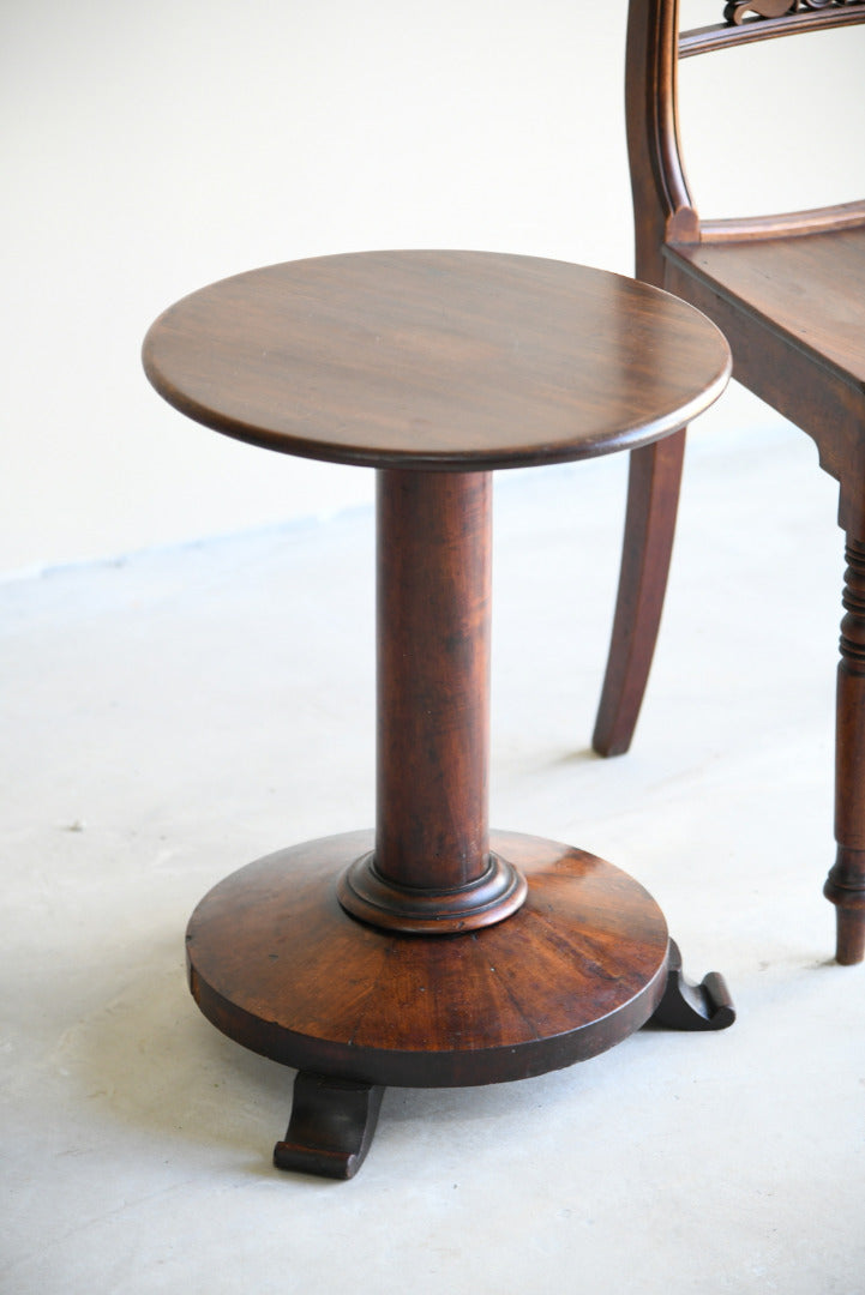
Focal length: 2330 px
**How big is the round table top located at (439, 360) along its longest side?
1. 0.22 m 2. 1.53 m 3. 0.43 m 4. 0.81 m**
3. 0.43 m

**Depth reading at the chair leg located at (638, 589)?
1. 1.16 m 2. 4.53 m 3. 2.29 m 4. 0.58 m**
3. 2.29 m

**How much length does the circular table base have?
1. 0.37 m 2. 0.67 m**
1. 0.37 m

